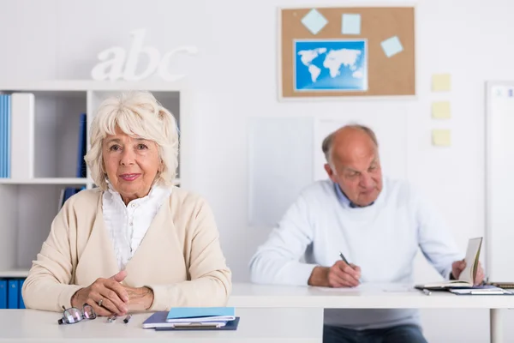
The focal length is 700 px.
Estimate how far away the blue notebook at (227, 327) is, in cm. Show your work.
Opposite edges: (155, 330), (239, 319)
True size ~ 19.0 cm
Apparent size = sqrt((239 - 155)**2 + (330 - 319)**2) = 85 px
Distance = focal length * true size / apparent size = 700 * 19.0 / 85 = 156.5 cm
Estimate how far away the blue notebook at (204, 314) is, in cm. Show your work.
Opposite edges: (167, 314), (235, 314)
True size ~ 15.6 cm
Apparent size = 235 - 167 = 68 px
Distance = focal length * true size / apparent size = 700 * 15.6 / 68 = 160.6 cm
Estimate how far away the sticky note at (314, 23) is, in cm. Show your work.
Opposite edges: (307, 13), (322, 28)
True size ~ 11.3 cm
Apparent size = sqrt((322 - 307)**2 + (28 - 13)**2) = 21 px
Distance = focal length * true size / apparent size = 700 * 11.3 / 21 = 376.7 cm
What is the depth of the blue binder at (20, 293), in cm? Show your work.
Opposite edges: (21, 278), (21, 308)
True size ~ 14.3 cm
Apparent size = 308 - 278 = 30 px
Distance = focal length * true size / apparent size = 700 * 14.3 / 30 = 333.7 cm
